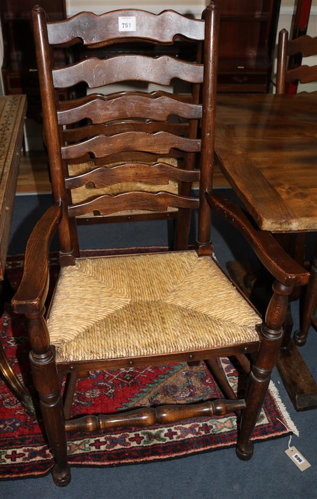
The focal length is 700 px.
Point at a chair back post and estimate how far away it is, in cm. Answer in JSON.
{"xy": [51, 124], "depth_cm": 181.2}
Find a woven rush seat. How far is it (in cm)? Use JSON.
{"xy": [146, 308], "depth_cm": 176.7}
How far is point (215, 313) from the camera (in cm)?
173.9
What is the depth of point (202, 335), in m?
1.682
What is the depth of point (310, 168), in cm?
180.7
